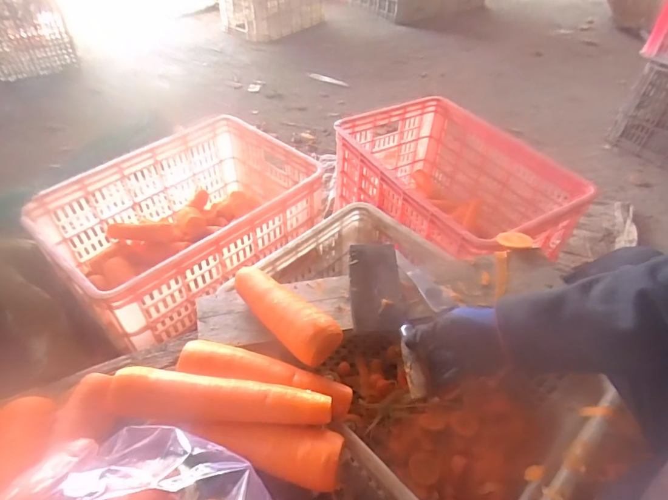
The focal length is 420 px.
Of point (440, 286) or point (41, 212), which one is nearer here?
point (440, 286)

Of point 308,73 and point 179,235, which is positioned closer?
point 179,235

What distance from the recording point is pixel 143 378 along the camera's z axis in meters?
0.468

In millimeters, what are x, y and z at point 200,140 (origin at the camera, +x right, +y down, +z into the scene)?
(-334, -273, 1050)

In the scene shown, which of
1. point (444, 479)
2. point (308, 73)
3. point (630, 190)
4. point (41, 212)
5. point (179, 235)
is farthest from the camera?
point (308, 73)

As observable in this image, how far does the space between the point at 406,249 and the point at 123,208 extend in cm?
66.1

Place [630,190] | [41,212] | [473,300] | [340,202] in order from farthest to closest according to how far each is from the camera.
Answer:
[630,190] > [340,202] > [41,212] > [473,300]

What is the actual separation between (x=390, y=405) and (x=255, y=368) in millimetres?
373

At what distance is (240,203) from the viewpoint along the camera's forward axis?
112.6 centimetres

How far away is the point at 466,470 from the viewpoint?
704mm

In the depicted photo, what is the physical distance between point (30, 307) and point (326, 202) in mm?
776

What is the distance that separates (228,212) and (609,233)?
41.31 inches

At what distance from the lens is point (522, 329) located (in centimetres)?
42.7

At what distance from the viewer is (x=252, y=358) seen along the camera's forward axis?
1.728 ft

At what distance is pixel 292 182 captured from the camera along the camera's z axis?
3.289ft

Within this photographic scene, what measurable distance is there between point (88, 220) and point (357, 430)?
722 mm

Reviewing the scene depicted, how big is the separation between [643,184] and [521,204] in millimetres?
602

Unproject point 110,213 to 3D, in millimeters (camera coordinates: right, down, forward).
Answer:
(-508, -82, 958)

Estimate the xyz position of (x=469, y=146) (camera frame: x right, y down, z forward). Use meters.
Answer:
(0.352, -0.269, 1.095)

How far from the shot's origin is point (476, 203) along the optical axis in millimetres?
1098

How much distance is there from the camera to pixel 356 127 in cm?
105.6

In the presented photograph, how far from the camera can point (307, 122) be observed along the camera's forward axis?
5.363 ft

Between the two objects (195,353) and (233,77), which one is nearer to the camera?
(195,353)
